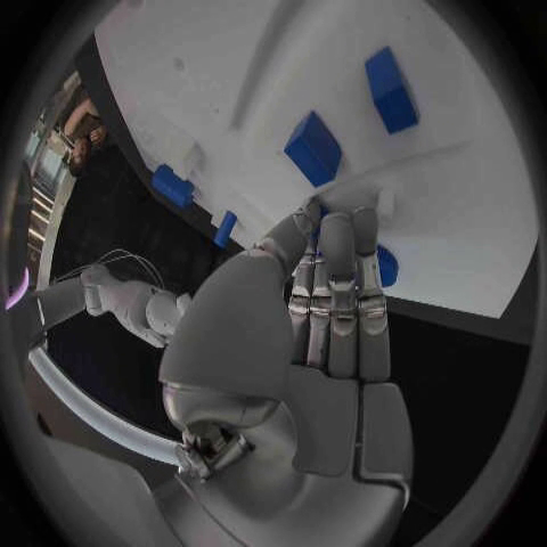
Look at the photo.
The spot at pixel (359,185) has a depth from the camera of 0.080 m.
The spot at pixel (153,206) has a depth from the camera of 0.487 m.
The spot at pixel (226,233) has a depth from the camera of 0.189 m.
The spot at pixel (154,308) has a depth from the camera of 0.259 m.
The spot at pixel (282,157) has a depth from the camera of 0.090 m.
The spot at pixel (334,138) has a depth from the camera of 0.060 m.
